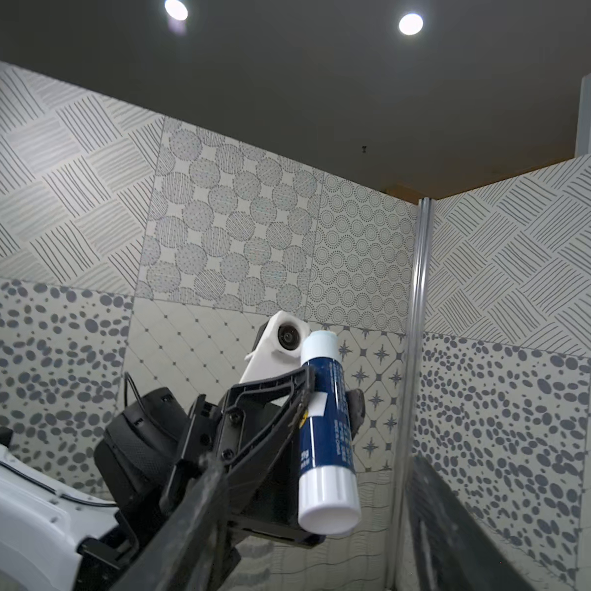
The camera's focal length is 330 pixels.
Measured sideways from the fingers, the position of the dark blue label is 0.3 centimetres right.
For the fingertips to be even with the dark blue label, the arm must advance 4.2 centimetres.
